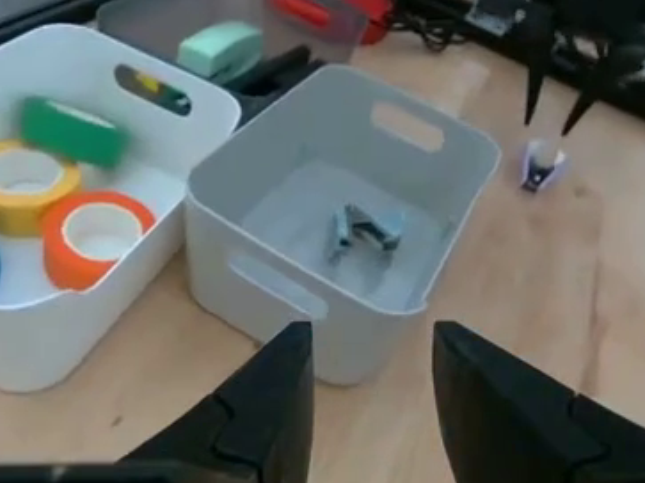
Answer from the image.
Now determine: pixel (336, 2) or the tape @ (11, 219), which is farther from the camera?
pixel (336, 2)
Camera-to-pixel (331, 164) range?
around 0.453 m
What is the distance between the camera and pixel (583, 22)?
around 0.434 m
